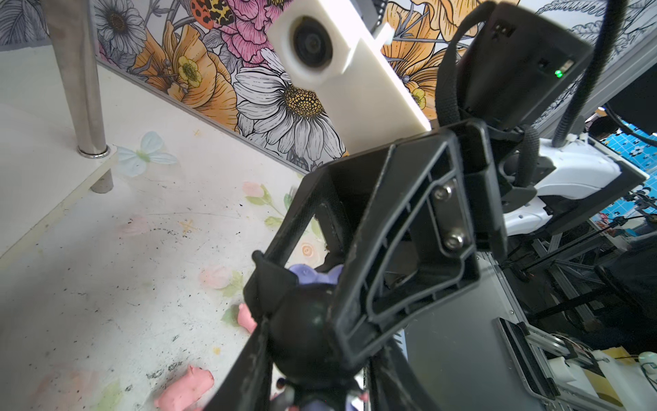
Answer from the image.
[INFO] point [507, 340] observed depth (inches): 21
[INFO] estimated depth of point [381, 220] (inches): 3
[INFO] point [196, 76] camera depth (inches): 22
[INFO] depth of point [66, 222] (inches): 11
